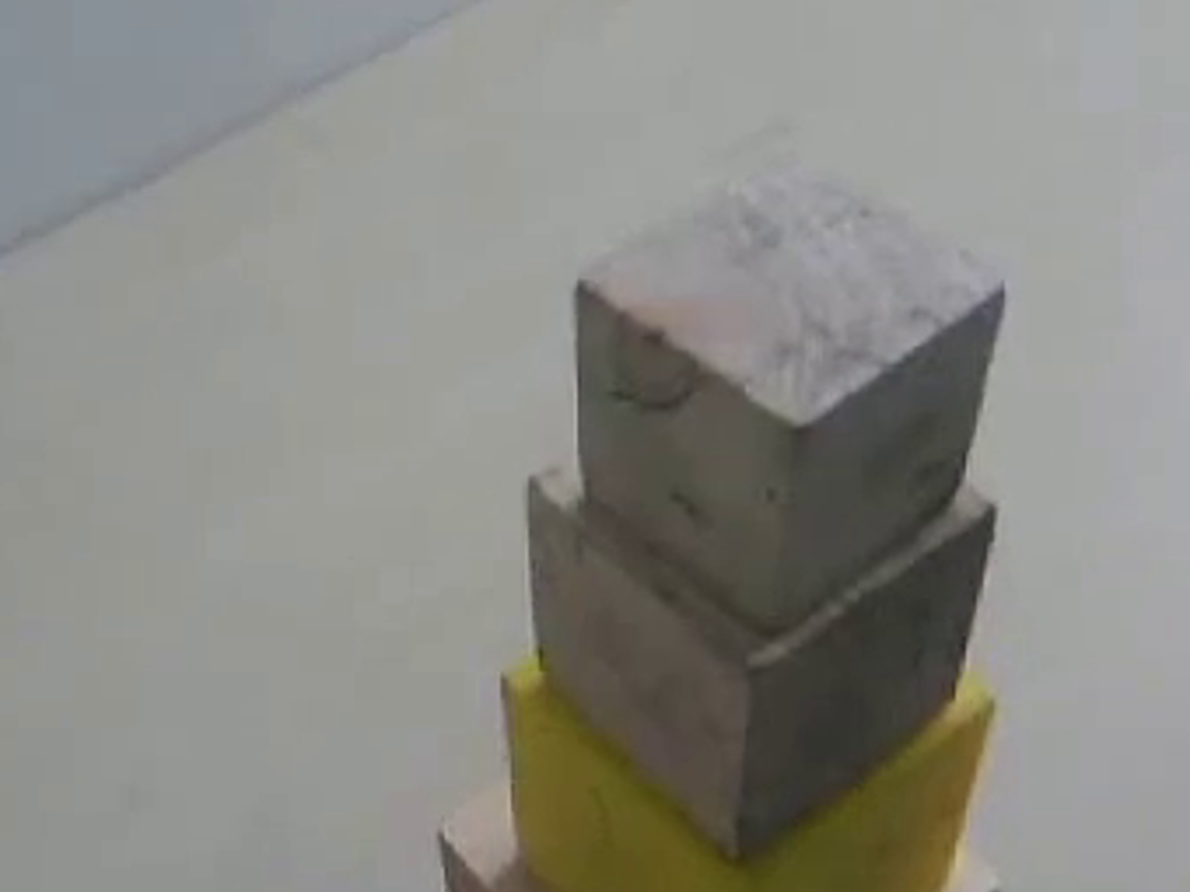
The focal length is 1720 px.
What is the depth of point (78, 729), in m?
0.47
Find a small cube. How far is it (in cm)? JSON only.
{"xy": [782, 351], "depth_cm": 21.0}
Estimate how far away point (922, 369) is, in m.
0.21
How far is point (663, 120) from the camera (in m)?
0.63
